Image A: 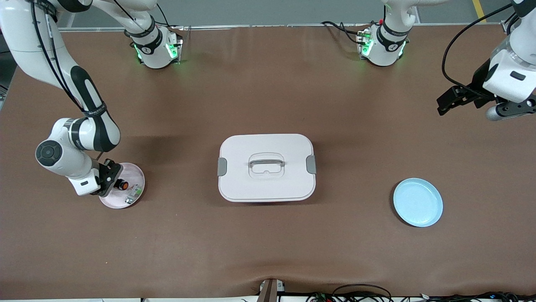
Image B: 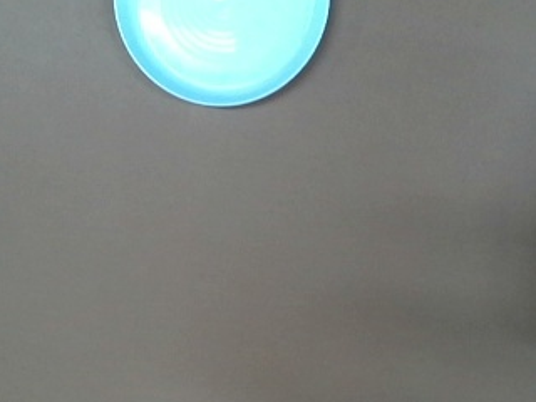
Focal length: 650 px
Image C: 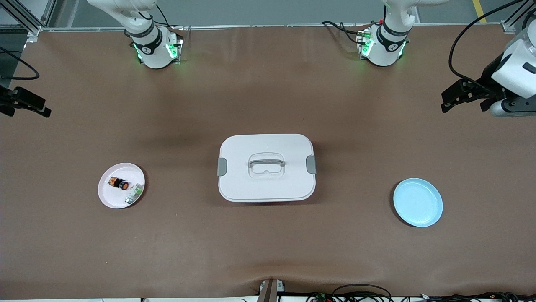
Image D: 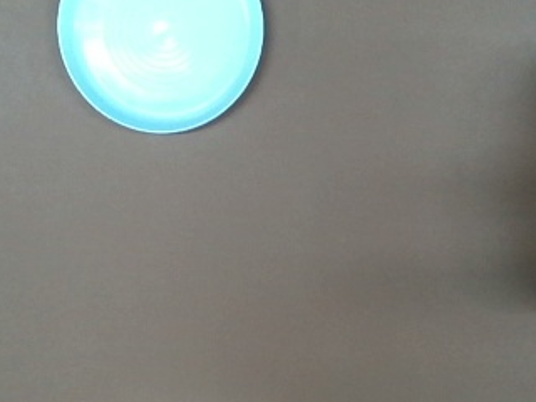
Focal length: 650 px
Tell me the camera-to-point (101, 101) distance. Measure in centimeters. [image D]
59.5 cm
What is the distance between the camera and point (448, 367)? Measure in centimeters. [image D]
63.8 cm
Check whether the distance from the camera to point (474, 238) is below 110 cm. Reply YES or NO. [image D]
YES
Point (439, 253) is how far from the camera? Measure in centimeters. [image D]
62.2 cm
